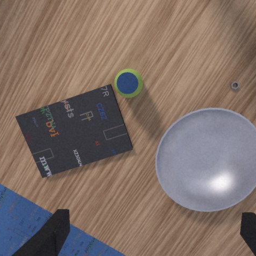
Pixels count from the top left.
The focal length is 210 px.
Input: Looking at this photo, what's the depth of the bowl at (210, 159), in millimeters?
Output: around 403 mm
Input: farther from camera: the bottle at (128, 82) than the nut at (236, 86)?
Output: no
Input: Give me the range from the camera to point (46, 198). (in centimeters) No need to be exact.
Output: around 44 cm
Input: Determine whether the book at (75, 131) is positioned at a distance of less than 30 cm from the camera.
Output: no
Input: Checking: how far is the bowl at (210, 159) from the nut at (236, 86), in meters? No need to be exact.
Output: around 0.14 m
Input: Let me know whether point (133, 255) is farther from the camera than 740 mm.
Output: no
